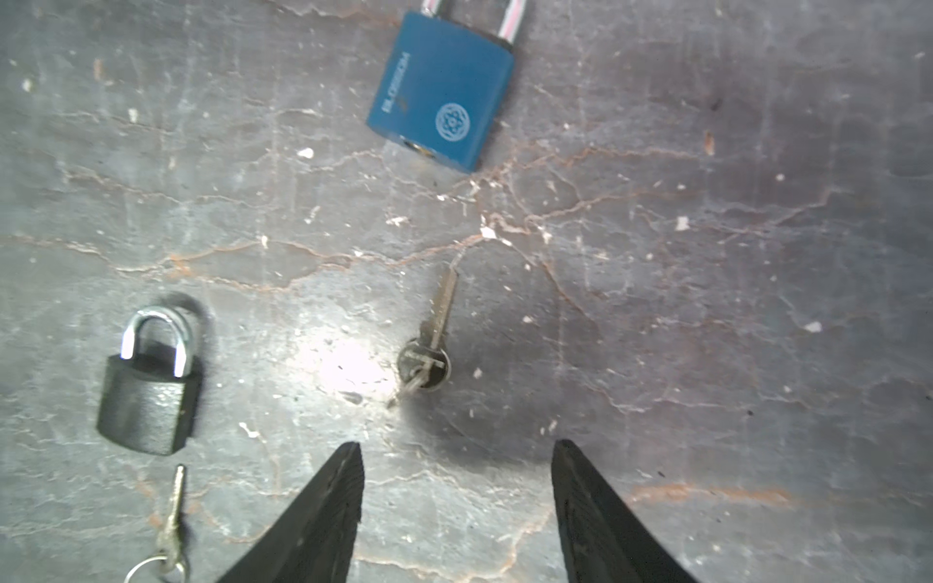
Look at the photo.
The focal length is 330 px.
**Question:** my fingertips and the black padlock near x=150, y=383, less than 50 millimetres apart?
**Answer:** nope

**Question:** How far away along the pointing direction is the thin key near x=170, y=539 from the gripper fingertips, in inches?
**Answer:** Along the gripper's pointing direction, the thin key near x=170, y=539 lies ahead of the fingertips by 0.6 inches.

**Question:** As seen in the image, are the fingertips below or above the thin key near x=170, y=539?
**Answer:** The fingertips appear above the thin key near x=170, y=539 in the image.

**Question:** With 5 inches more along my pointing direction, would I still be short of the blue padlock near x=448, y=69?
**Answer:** nope

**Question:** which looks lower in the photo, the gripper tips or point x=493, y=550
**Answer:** In the photo, point x=493, y=550 appears lower than the gripper tips.

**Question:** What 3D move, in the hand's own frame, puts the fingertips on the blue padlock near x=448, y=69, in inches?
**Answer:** In the end effector's own frame, reaching the blue padlock near x=448, y=69 takes a move of 0.1 inches to the left, 3.8 inches up and 2.1 inches forward.

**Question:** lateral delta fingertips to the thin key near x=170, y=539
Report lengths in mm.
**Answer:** The left/right displacement of the thin key near x=170, y=539 relative to the tool tip is 119 millimetres to the left.

